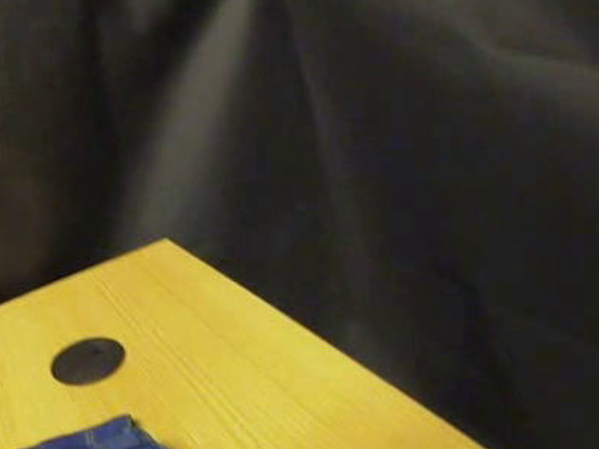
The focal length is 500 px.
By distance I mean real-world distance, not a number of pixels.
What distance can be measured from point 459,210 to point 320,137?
0.207 m

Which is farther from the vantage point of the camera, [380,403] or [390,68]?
[390,68]

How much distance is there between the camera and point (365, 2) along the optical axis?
53.8 cm

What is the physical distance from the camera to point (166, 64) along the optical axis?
489mm

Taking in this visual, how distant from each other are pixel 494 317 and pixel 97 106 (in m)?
0.539

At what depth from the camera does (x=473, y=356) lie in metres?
0.617

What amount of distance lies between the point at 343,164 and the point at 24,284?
16.85 inches

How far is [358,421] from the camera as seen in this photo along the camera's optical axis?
0.246 m

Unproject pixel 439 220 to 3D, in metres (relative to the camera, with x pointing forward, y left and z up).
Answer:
(0.597, -0.180, 0.011)

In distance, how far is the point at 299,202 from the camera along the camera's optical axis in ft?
2.131

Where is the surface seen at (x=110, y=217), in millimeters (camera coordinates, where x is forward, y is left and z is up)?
(474, 194, 11)

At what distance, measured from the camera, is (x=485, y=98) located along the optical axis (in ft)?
1.684

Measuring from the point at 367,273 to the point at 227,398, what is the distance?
1.435 ft

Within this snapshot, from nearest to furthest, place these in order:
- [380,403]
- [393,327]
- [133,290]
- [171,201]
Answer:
[380,403] → [133,290] → [171,201] → [393,327]

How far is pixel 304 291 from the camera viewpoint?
2.282 feet

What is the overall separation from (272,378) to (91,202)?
11.29 inches

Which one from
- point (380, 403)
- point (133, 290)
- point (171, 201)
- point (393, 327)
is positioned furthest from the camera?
point (393, 327)

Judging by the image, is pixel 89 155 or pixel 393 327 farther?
pixel 393 327

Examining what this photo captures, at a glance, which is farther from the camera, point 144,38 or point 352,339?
point 352,339

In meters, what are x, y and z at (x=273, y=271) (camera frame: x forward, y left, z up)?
(0.651, 0.034, -0.072)

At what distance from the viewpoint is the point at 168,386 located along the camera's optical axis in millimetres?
278

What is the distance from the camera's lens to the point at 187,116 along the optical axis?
1.694 feet

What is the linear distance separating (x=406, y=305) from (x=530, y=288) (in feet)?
0.608
